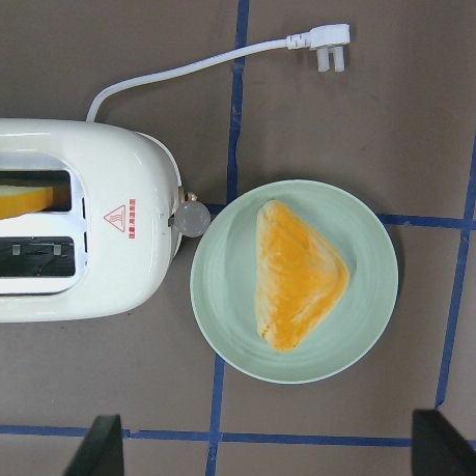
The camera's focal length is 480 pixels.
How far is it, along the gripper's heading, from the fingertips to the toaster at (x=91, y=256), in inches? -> 6.0 in
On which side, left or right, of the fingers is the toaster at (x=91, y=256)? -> Left
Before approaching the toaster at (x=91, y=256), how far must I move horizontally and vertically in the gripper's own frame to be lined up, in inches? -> Left by 3.9 in and up by 1.6 in
